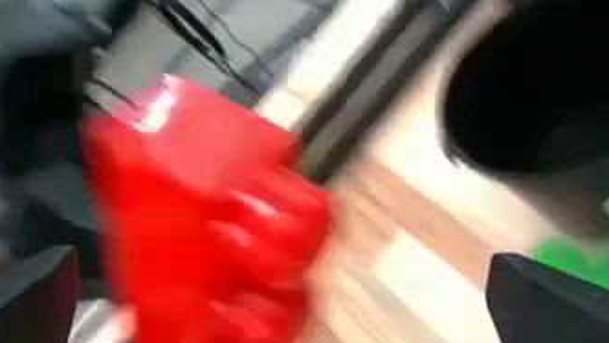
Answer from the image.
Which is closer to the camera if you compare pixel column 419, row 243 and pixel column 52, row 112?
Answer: Pixel column 52, row 112.
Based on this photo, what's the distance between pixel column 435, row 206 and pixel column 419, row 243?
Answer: 3.4 cm.
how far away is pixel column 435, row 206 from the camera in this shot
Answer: 50.7 cm.
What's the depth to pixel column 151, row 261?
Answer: 15.9 cm.
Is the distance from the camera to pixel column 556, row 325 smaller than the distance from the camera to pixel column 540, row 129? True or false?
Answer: True.
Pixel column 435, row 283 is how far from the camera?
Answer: 47.1 cm.
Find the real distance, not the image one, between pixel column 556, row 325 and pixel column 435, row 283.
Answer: 38.8 cm.
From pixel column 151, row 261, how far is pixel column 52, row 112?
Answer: 12.8 cm.
